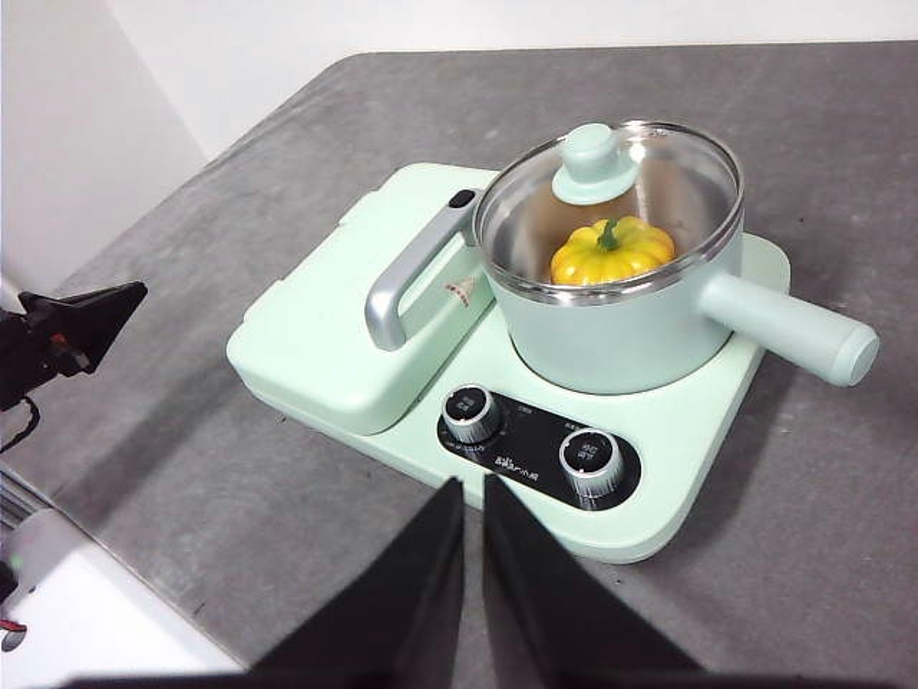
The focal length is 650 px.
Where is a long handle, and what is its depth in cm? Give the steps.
Pixel: (789, 329)
Edges: (773, 352), (800, 299)
Apparent size = sqrt((800 - 773)^2 + (352 - 299)^2) = 59 px
Physical size ≈ 2.9 cm
Depth = focal length * physical size / apparent size = 650 * 2.9 / 59 = 31.9 cm
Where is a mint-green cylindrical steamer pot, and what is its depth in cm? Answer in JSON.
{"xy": [617, 332], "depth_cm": 35.3}
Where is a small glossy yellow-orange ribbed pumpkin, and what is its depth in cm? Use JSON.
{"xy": [611, 251], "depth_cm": 40.8}
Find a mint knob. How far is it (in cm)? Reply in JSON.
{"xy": [590, 155], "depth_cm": 34.6}
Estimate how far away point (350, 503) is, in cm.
46.9
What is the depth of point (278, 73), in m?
1.186
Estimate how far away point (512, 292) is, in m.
0.365
